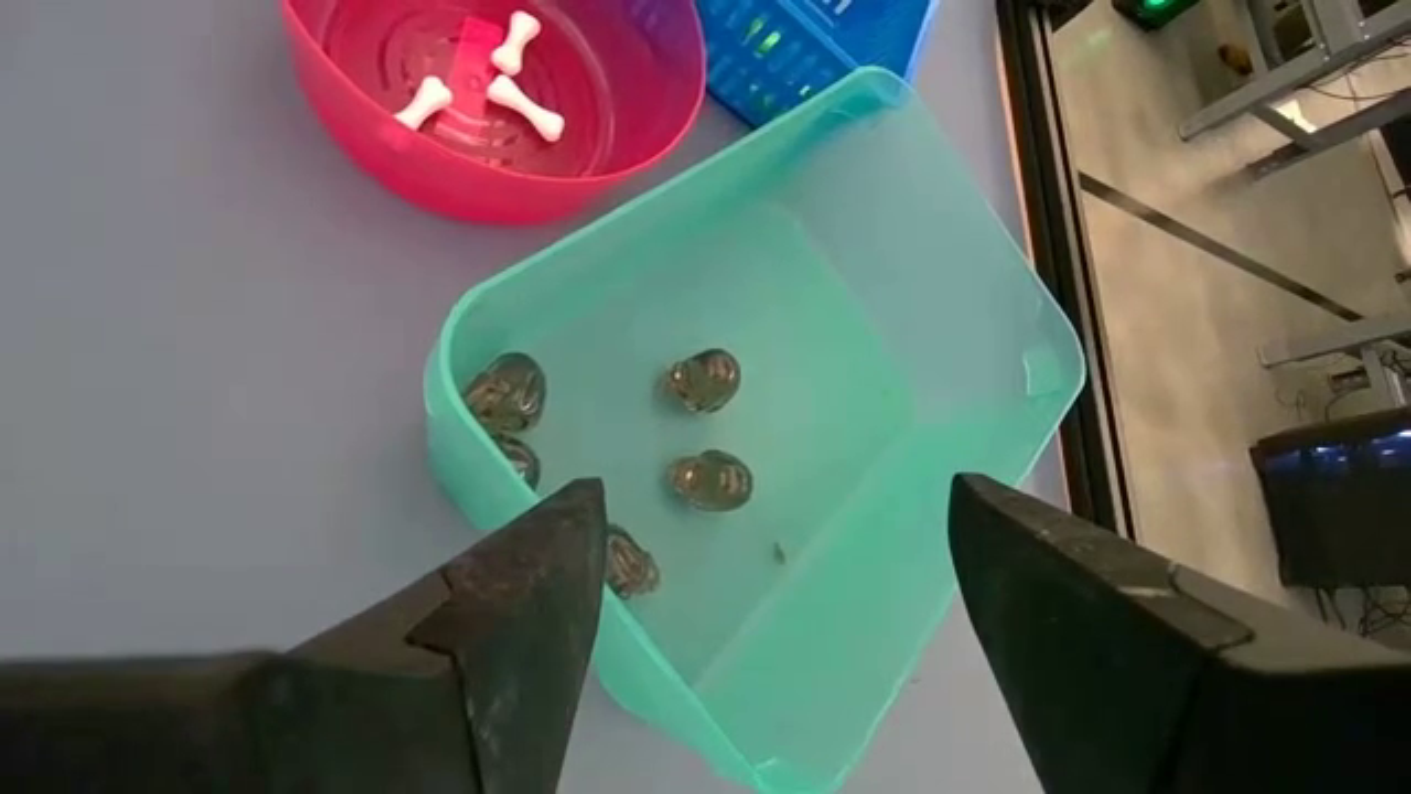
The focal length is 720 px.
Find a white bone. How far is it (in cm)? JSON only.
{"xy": [501, 91], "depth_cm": 22.0}
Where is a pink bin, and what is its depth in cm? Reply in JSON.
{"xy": [614, 58], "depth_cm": 24.4}
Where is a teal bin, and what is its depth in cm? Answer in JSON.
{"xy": [821, 256], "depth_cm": 28.4}
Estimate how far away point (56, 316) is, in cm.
15.7
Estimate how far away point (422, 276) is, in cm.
20.1
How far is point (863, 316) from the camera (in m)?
0.287
